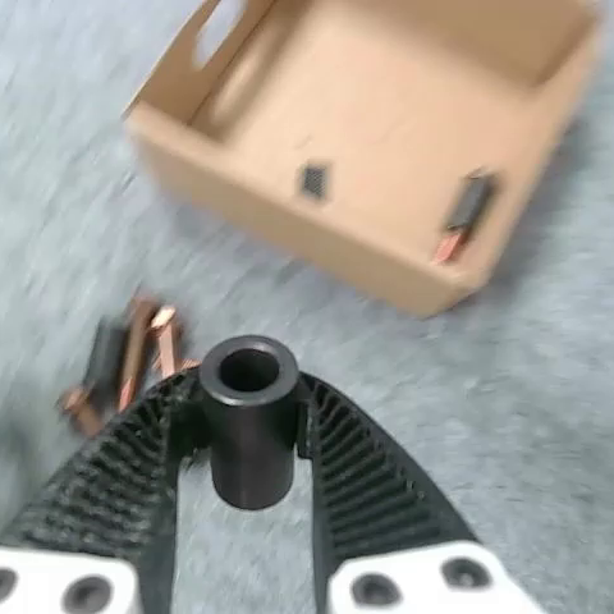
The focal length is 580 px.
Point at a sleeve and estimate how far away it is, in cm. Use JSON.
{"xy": [252, 448], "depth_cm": 12.2}
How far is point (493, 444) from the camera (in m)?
0.305
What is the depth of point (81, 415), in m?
0.298
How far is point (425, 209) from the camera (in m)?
0.338
